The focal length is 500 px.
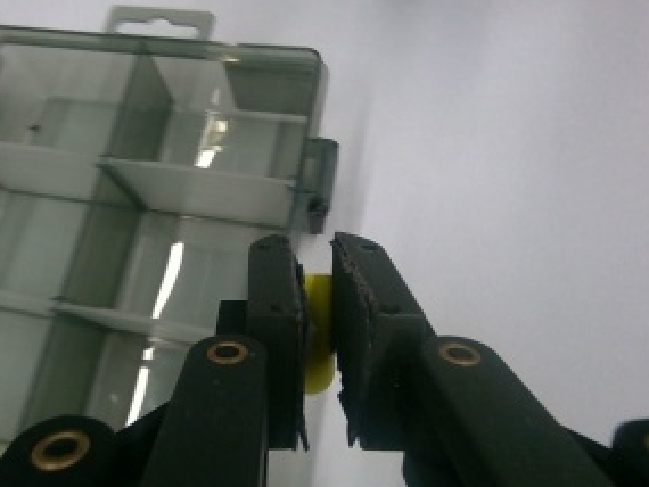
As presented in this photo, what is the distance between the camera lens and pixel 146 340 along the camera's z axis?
0.572ft

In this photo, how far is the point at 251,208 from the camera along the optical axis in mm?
174

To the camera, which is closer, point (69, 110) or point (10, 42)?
point (10, 42)

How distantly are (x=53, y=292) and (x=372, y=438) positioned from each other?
0.496 feet

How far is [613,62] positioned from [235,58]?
153 mm

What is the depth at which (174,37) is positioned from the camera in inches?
6.59

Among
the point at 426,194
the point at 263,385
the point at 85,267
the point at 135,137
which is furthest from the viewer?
the point at 426,194

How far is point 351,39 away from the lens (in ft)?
0.714

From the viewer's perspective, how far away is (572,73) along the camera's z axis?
21.1 centimetres

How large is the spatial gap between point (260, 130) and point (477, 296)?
0.105 m

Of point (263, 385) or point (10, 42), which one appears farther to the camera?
point (10, 42)

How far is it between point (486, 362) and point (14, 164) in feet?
0.564

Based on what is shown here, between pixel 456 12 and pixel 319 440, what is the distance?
0.605 feet

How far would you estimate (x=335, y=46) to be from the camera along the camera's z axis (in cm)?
21.7

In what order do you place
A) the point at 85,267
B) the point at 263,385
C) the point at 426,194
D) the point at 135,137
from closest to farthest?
1. the point at 263,385
2. the point at 85,267
3. the point at 135,137
4. the point at 426,194

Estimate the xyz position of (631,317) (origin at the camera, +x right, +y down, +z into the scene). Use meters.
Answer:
(0.104, 0.025, 0.180)

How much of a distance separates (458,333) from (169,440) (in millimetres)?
141

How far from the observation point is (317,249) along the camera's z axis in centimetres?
18.8

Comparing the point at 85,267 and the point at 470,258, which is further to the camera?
the point at 470,258

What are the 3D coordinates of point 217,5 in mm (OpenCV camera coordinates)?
(-50, -111, 225)

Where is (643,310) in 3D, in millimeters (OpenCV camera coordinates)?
(108, 23, 181)

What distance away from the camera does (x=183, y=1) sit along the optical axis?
22.7cm

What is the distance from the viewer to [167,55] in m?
0.172
